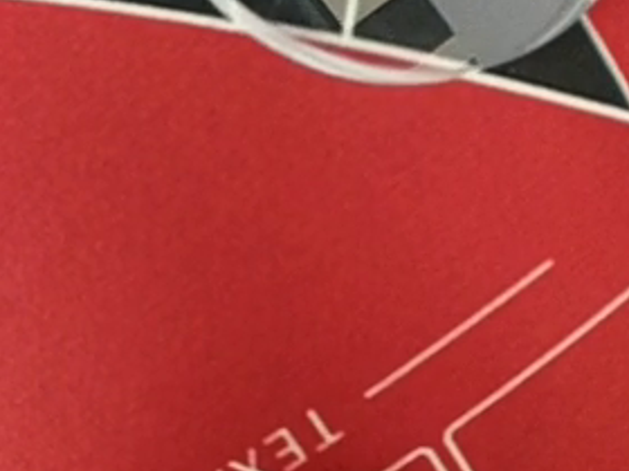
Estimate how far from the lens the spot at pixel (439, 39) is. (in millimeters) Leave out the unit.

87

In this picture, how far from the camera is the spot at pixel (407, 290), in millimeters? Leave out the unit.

94

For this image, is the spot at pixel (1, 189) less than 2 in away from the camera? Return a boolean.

false

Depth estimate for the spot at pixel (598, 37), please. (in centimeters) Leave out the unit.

9.5

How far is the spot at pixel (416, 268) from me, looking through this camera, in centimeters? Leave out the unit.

9.4

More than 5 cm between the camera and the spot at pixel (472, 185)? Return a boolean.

true

